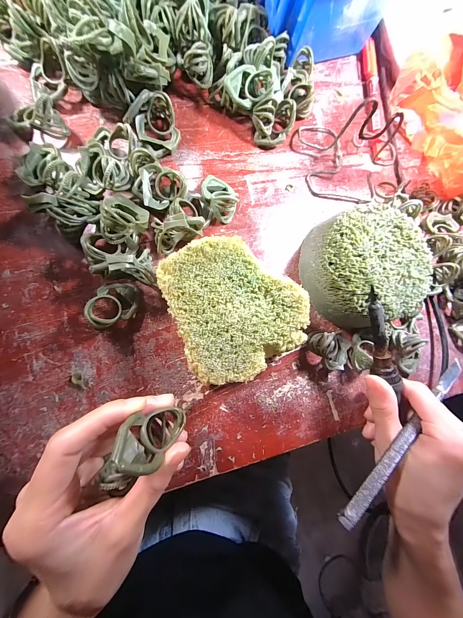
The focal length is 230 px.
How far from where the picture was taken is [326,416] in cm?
21.1

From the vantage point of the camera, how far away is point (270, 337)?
16.5cm

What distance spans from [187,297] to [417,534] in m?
0.236

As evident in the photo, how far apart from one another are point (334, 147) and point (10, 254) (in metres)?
0.318

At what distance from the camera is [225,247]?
16.6 centimetres

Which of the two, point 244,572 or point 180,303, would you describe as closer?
point 180,303

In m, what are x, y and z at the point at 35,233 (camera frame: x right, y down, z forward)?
(-0.154, -0.059, 0.178)

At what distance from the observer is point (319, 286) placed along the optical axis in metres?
0.199

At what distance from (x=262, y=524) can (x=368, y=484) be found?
0.727ft

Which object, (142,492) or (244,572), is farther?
(244,572)

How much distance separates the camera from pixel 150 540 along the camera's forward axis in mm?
268

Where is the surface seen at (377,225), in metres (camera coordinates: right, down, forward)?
(0.125, -0.072, 0.194)

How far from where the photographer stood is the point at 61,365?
172 mm

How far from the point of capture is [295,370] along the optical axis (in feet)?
0.688

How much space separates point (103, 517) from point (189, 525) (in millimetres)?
209

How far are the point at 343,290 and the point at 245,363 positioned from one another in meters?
0.100

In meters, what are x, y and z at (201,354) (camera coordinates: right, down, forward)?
(-0.020, 0.031, 0.153)

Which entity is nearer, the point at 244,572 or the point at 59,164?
the point at 59,164

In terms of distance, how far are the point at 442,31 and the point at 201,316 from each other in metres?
0.379

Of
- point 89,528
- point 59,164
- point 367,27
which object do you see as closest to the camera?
point 89,528

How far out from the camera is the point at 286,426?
0.203 meters

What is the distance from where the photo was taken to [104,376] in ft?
0.583

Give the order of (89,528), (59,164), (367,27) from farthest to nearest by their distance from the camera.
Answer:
(367,27) > (59,164) > (89,528)
